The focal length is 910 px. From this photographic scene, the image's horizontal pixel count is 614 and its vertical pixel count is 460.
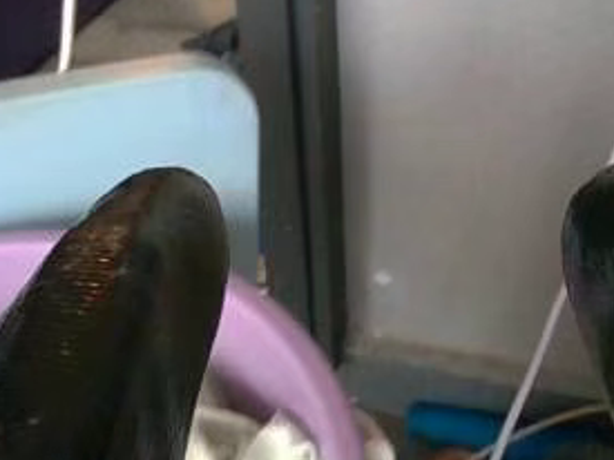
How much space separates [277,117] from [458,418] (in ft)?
1.255

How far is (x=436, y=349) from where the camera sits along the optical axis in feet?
3.344

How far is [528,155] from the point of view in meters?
0.857

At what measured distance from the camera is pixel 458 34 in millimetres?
809

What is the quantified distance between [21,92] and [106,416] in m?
0.435

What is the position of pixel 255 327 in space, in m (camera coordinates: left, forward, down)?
(0.023, 0.410, 0.043)

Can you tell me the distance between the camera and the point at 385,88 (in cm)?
86.3

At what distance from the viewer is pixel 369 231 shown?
0.965 meters

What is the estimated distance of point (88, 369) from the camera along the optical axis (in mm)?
66

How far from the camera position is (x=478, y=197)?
89.9 cm

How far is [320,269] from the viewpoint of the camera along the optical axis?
0.967 m

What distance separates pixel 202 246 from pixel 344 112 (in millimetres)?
807

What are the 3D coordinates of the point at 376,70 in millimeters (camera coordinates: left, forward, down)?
(-65, 855, -152)

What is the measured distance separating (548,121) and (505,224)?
123 millimetres

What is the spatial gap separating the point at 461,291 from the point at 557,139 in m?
0.213

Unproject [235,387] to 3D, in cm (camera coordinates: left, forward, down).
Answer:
(3.3, 43.2, 7.3)

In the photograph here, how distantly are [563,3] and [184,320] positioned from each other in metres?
0.743

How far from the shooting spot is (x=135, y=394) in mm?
69
